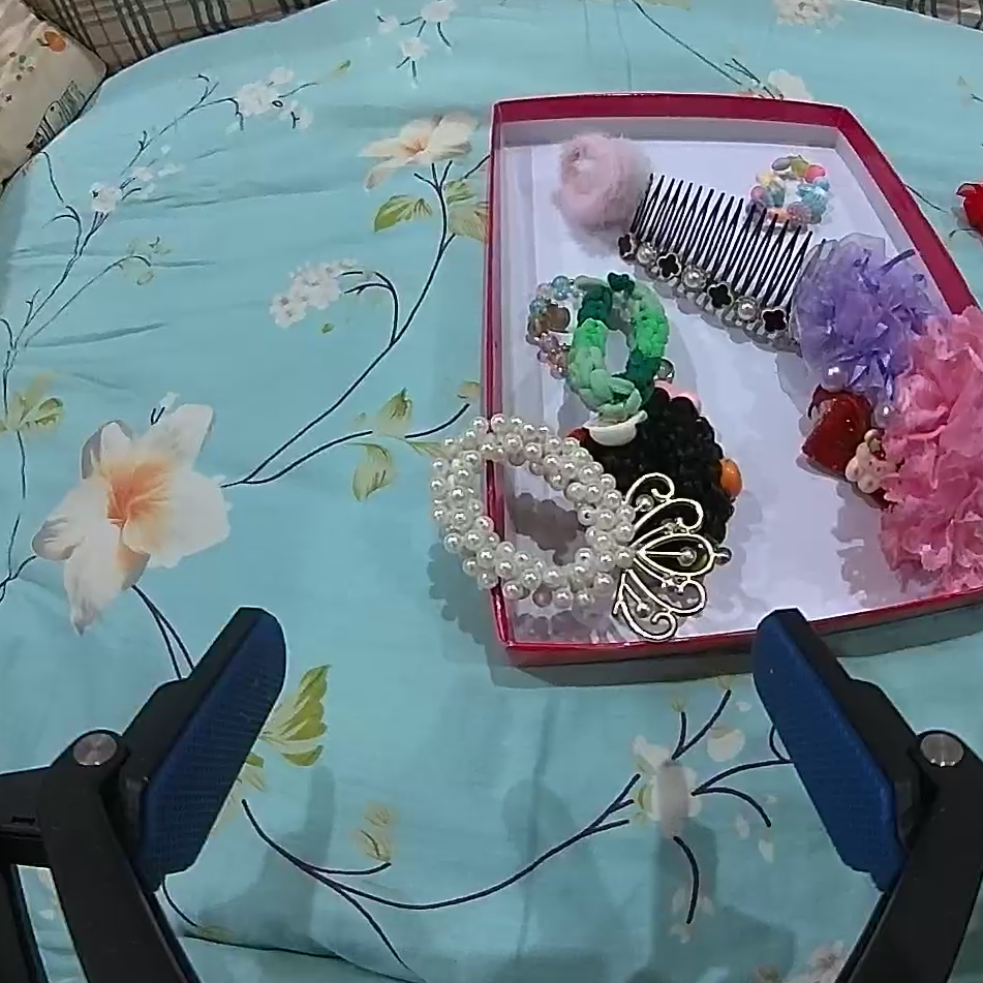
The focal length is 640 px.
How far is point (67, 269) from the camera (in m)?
0.329
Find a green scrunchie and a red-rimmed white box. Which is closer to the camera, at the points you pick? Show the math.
Green scrunchie: at (619, 302), depth: about 25.3 cm
Red-rimmed white box: at (803, 540), depth: about 20.4 cm
Compare the depths: 20.4 < 25.3
Answer: red-rimmed white box
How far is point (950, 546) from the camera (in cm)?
16.4
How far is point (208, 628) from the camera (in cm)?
20.1
